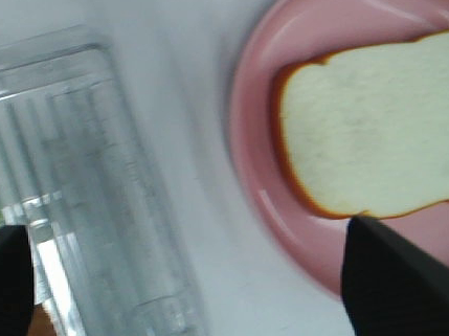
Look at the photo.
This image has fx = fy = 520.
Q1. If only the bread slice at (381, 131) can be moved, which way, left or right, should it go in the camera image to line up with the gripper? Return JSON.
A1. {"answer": "left"}

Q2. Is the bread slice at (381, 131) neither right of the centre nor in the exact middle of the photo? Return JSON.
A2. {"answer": "no"}

